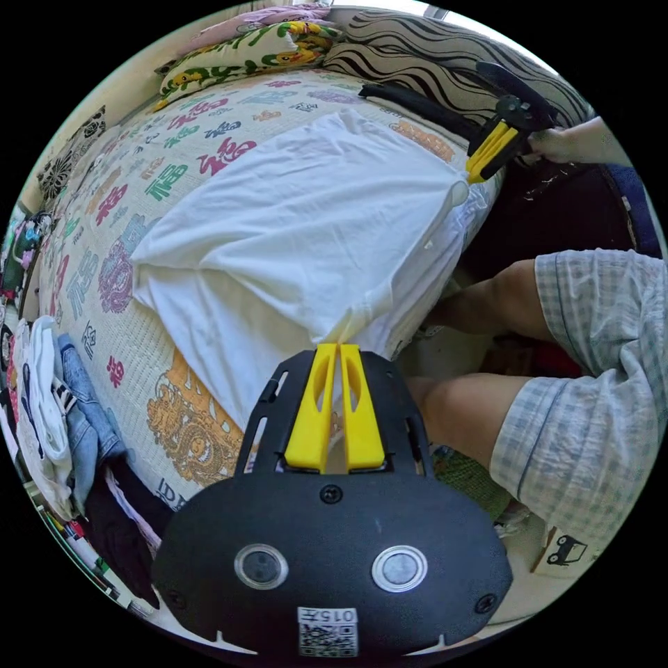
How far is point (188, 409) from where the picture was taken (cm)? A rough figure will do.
18 cm
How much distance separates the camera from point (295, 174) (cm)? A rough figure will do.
20 cm
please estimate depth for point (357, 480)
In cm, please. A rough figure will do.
5 cm
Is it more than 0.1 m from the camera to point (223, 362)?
Yes
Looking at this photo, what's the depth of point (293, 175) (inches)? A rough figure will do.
8 in
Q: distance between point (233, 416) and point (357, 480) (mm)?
179 mm
